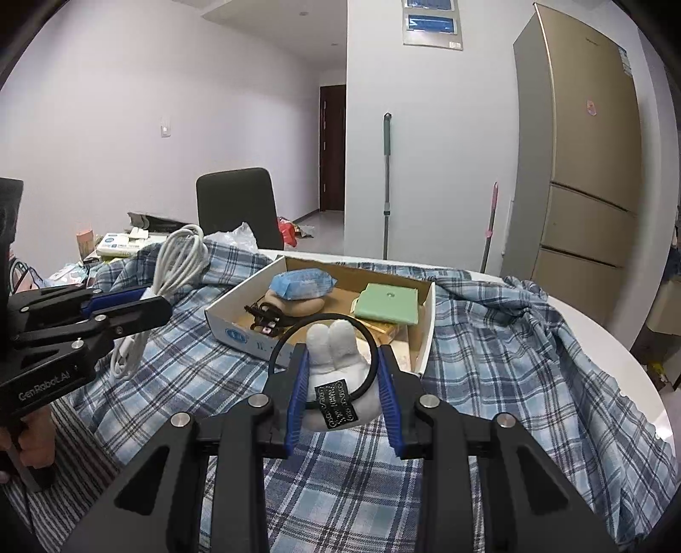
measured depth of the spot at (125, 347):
12.4 centimetres
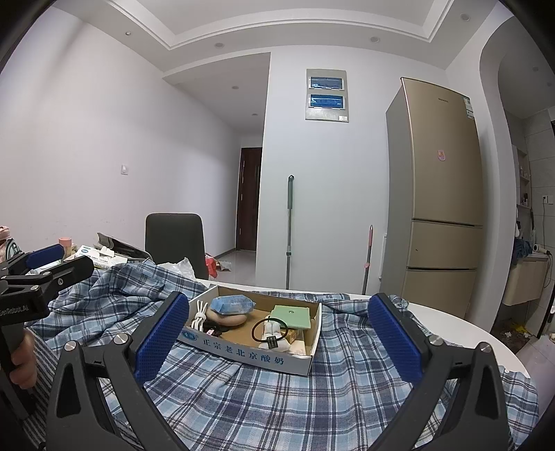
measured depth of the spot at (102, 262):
44.9 centimetres
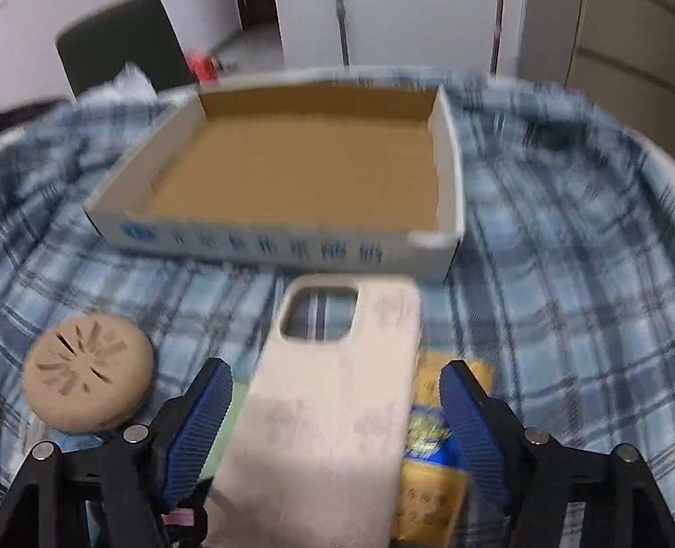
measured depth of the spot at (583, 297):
18.0 centimetres
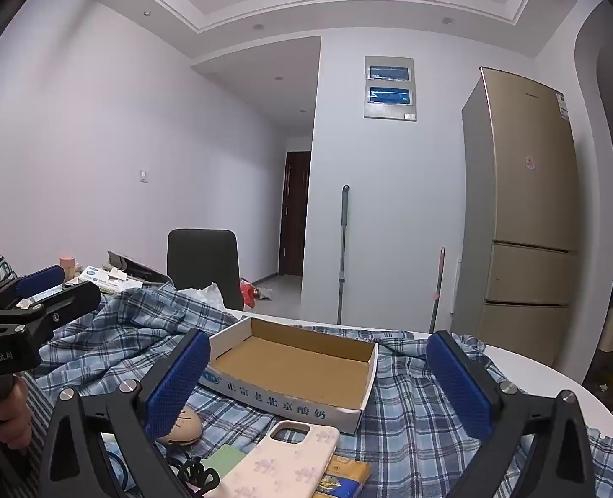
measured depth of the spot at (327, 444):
19.2 centimetres
